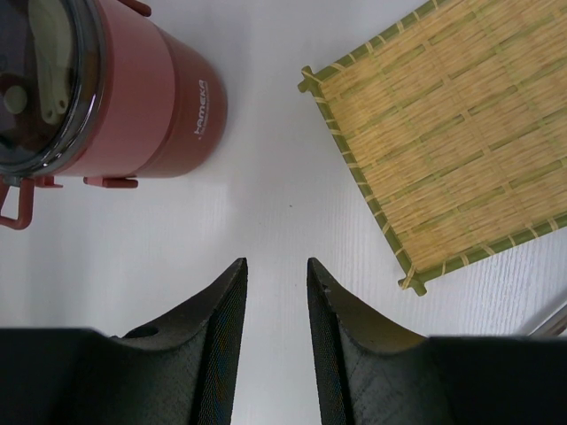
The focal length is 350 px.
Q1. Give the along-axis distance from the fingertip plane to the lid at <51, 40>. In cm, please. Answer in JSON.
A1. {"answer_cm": 15.4}

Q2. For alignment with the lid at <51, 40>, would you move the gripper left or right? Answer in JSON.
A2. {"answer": "left"}

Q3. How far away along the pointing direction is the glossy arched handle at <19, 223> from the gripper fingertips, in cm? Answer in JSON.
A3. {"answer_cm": 6.7}

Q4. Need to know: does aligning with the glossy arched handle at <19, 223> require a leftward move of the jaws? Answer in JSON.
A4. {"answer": true}

